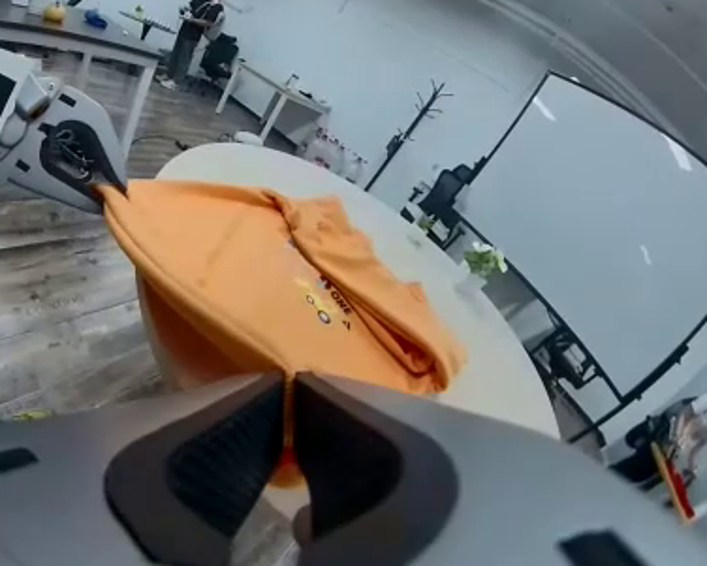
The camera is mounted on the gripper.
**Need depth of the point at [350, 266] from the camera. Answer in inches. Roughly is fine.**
17in

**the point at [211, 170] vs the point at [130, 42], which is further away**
the point at [130, 42]

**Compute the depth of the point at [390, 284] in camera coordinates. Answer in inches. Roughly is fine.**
17in

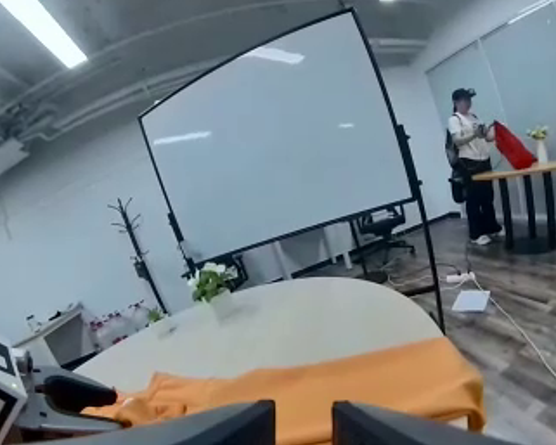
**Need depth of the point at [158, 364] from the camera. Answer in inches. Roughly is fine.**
20in

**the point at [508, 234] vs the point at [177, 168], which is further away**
the point at [508, 234]

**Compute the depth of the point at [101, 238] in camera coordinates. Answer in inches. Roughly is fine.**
121in

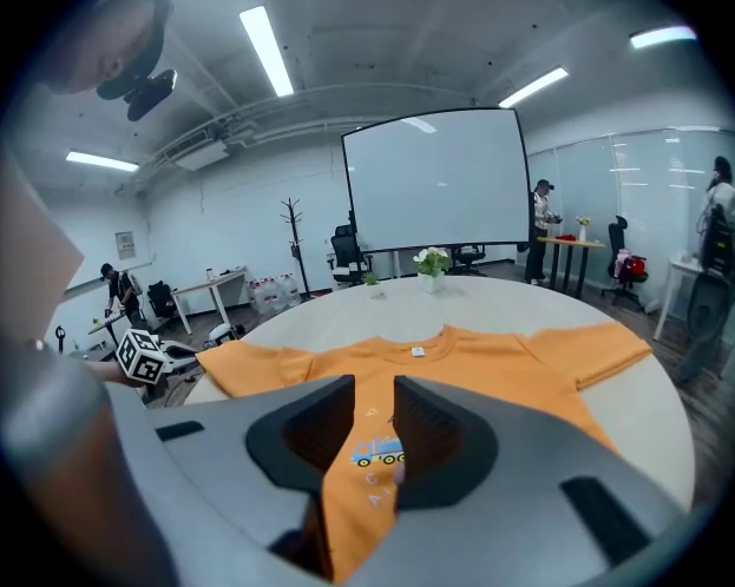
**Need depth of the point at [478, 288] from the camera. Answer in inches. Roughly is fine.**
22in

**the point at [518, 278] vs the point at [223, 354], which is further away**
the point at [518, 278]

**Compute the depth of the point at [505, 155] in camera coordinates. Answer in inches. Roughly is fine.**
29in

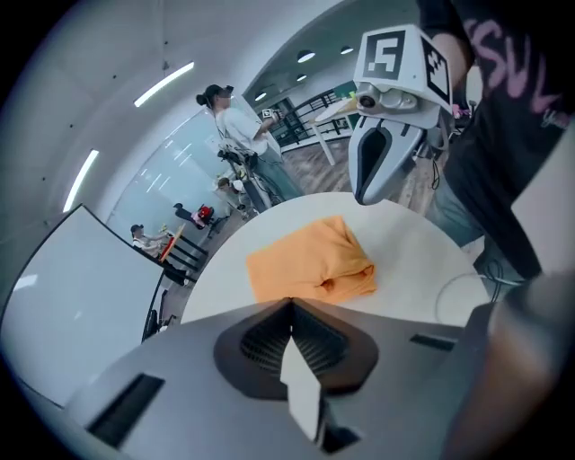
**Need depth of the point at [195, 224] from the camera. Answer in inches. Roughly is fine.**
108in

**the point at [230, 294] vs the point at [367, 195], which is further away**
the point at [230, 294]

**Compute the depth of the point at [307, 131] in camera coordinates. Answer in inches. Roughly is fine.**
123in

